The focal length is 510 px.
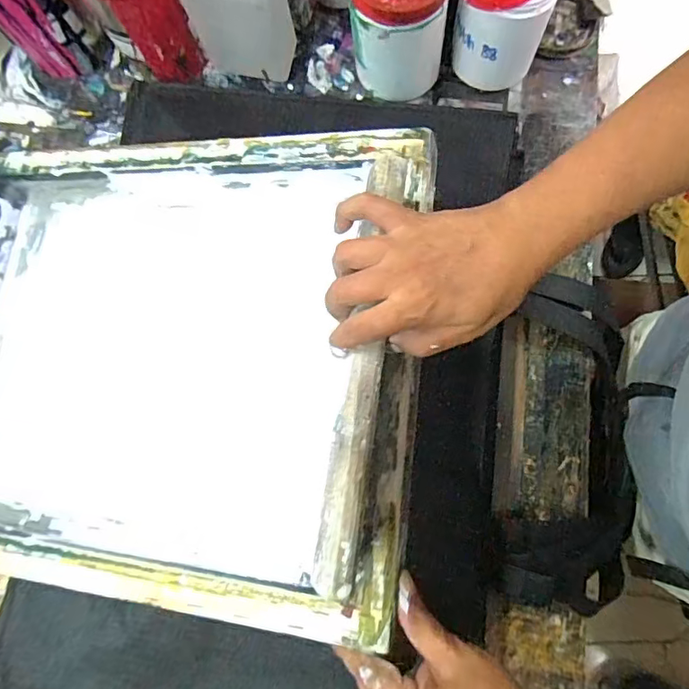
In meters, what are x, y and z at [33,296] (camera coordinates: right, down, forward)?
(-0.350, -0.057, 0.606)

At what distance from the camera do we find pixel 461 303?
0.325 meters

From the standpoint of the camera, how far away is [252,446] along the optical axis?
50.2 cm

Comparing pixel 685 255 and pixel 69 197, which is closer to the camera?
pixel 69 197

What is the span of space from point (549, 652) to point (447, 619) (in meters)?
0.107

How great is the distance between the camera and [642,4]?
61.35 inches

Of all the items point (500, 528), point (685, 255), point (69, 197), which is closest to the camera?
point (500, 528)

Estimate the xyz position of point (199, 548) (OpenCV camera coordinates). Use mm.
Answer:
(-121, 171, 461)

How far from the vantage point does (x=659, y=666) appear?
1.213m

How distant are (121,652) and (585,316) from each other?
22.96 inches

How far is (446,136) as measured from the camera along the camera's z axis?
592 mm

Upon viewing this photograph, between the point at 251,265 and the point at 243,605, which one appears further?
the point at 251,265

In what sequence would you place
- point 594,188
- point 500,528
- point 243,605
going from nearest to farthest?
point 594,188 < point 243,605 < point 500,528

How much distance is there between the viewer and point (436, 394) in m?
0.565

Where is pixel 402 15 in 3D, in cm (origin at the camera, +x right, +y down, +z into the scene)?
(5.6, -31.3, 45.7)

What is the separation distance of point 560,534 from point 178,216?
1.701 ft

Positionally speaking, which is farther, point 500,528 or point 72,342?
point 72,342

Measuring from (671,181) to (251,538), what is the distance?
423mm

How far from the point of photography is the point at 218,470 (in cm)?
50.0

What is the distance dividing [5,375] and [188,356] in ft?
0.699

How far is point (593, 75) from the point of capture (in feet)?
1.951

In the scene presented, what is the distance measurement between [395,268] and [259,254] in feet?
0.784

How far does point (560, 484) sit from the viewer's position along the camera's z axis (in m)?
0.532
